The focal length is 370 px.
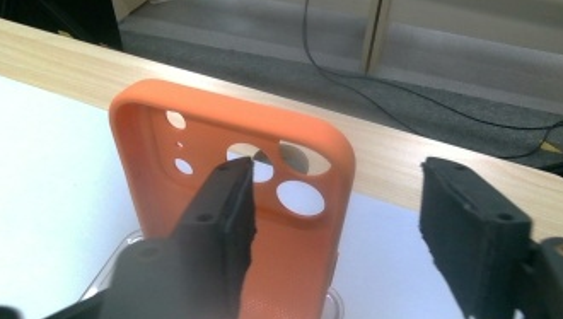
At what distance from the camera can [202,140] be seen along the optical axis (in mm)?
120

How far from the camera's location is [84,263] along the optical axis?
0.239m

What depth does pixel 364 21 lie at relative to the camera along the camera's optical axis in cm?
136.2

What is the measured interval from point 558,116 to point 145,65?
1.588 m

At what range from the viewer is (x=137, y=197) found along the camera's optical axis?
0.134m

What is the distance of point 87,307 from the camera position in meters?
0.064

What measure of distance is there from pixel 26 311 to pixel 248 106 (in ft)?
0.673

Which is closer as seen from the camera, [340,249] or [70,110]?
[340,249]

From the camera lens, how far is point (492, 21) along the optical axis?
3.893 feet

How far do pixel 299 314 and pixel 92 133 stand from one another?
0.243m

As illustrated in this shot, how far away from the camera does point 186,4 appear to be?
1.948 m

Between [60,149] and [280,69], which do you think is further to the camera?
[280,69]

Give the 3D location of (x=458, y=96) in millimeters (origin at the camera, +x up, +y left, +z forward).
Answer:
(259, -726, 1473)

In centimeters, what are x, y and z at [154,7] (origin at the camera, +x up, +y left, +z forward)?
(77.3, 64.1, 193.1)

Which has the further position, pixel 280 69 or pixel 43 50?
pixel 280 69

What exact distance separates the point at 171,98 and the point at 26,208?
8.79 inches

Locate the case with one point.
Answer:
(287,239)

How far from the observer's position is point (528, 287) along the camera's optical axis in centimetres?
6.5
